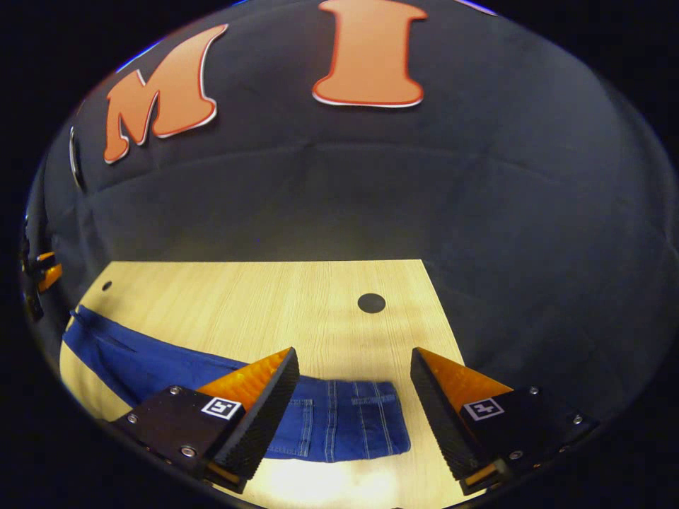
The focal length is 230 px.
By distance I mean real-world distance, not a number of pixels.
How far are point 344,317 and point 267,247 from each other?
22.3cm

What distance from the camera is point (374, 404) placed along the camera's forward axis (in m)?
0.238

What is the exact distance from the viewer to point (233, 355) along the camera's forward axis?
312 millimetres

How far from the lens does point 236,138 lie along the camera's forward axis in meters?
0.290

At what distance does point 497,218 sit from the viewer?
0.357 meters

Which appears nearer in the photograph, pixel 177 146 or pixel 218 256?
pixel 177 146

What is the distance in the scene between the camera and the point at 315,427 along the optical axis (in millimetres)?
206

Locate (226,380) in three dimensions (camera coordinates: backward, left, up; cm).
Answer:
(-9.4, 6.2, -7.6)

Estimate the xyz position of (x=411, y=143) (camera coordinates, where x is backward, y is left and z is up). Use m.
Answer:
(-0.293, -0.106, 0.191)

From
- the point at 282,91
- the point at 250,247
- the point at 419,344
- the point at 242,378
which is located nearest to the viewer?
the point at 242,378

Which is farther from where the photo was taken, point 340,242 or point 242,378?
point 340,242

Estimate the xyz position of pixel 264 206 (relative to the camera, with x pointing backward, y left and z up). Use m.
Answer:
(-0.380, 0.132, 0.095)

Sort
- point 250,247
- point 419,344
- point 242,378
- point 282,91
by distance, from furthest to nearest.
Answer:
point 250,247 > point 419,344 > point 282,91 > point 242,378

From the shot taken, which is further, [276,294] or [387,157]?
[276,294]

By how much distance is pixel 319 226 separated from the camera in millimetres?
410

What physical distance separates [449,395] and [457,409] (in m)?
0.013

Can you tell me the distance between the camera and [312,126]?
0.925ft

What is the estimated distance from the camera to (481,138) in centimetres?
26.8

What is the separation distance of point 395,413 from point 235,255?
0.456m

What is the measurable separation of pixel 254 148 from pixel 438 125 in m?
0.283

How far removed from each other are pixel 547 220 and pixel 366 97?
0.436 m

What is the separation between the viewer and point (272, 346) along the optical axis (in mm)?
333

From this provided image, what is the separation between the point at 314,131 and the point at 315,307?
13.25 inches
